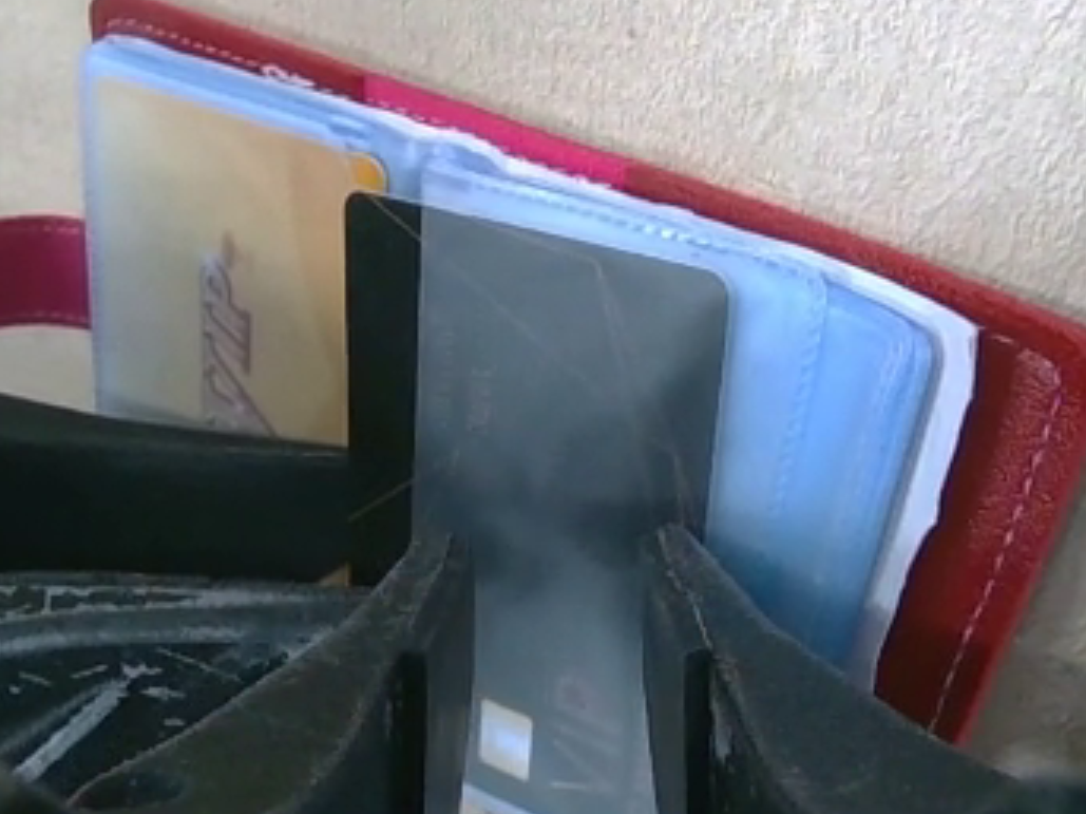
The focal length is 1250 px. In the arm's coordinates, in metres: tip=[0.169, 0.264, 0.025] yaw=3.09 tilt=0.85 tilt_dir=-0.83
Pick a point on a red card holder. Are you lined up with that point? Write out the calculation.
Red card holder: at (1043, 365)
Going straight down, the gripper lands at: (598, 533)
Offset right in the image: about 0.051 m
Offset up in the image: about 0.030 m
Image right, in the arm's axes = (cos(yaw), sin(yaw)) = (cos(3.09), sin(3.09)) = (-0.999, 0.052)
Image up, in the arm's axes = (-sin(yaw), cos(yaw)) = (-0.052, -0.999)
Move = offset right * image right + offset up * image up = 0.051 * (-0.999, 0.052) + 0.030 * (-0.052, -0.999) = (-0.053, -0.027) m
New position = tip + move = (0.169, 0.264) + (-0.053, -0.027) = (0.116, 0.237) m
Length of the move = sqrt((-0.053)^2 + (-0.027)^2) = 0.059 m
Lined up (within 0.02 m)? 0.059 >= 0.02, so no
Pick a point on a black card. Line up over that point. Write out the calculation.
Black card: at (536, 375)
Going straight down, the gripper lands at: (598, 533)
Offset right in the image: about -0.008 m
Offset up in the image: about 0.019 m
Image right, in the arm's axes = (cos(yaw), sin(yaw)) = (cos(3.09), sin(3.09)) = (-0.999, 0.052)
Image up, in the arm's axes = (-sin(yaw), cos(yaw)) = (-0.052, -0.999)
Move = offset right * image right + offset up * image up = -0.008 * (-0.999, 0.052) + 0.019 * (-0.052, -0.999) = (0.007, -0.019) m
New position = tip + move = (0.169, 0.264) + (0.007, -0.019) = (0.176, 0.245) m
Length of the move = sqrt(0.007^2 + (-0.019)^2) = 0.02025 m
Already lined up (within 0.02 m)? 0.02025 >= 0.02, so no
